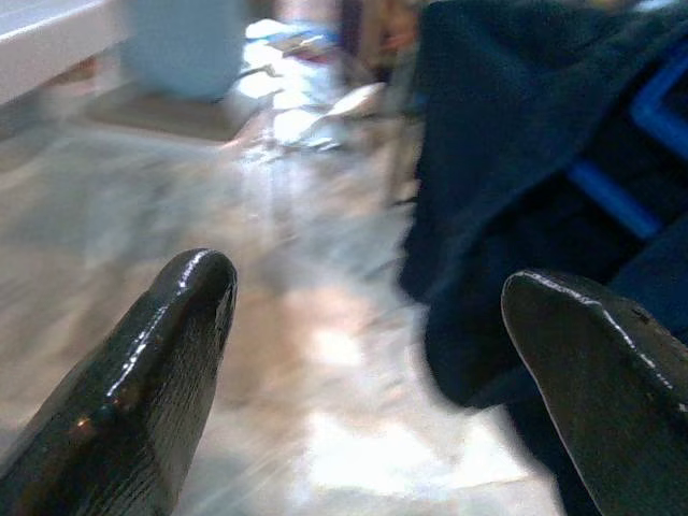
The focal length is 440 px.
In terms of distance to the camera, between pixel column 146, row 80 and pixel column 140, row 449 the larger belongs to pixel column 146, row 80.
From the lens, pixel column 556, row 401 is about 8cm away.
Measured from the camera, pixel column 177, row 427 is 7cm away.
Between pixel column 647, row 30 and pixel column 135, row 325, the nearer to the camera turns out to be pixel column 135, row 325.
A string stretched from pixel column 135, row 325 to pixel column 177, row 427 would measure 2cm.
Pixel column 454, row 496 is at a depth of 79cm.
